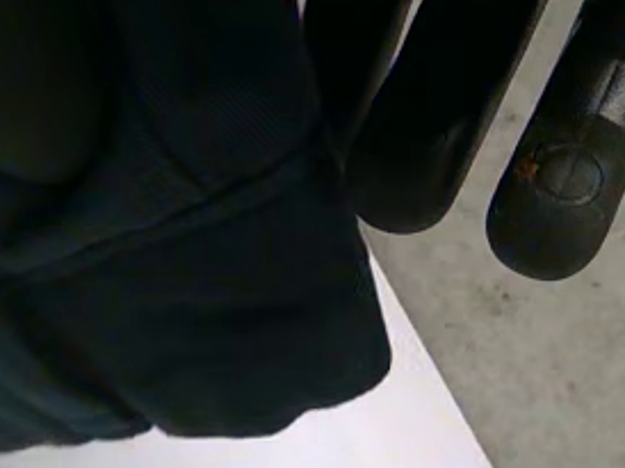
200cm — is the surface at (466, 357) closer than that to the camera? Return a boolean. True
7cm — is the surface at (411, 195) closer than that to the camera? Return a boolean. False
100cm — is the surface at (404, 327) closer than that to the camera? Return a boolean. True
